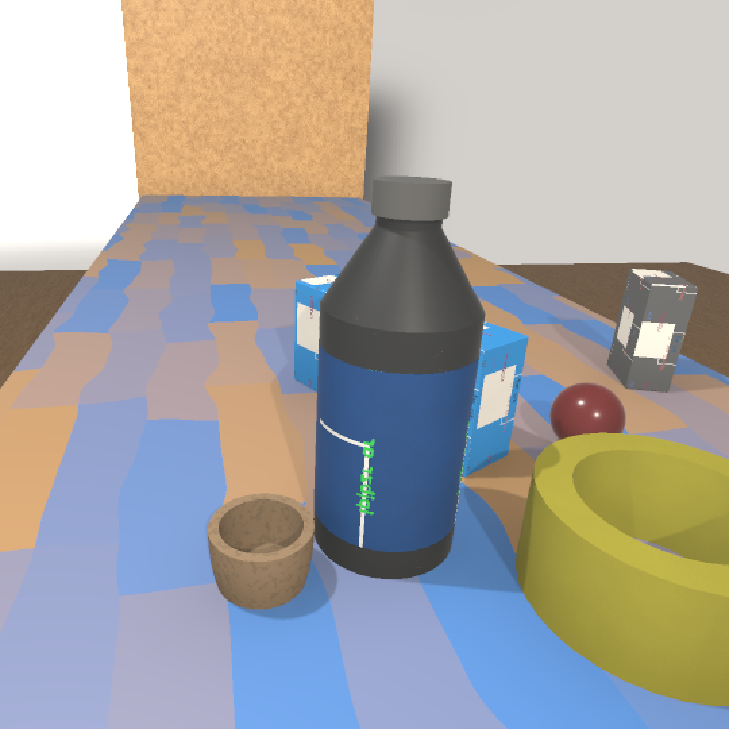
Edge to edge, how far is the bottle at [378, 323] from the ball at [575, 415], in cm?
10.2
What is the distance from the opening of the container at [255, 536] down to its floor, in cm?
2.3
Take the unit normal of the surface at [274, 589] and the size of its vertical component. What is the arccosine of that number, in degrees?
84
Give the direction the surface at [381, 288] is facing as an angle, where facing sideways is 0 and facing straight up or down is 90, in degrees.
33
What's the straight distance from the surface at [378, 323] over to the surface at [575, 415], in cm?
18.6
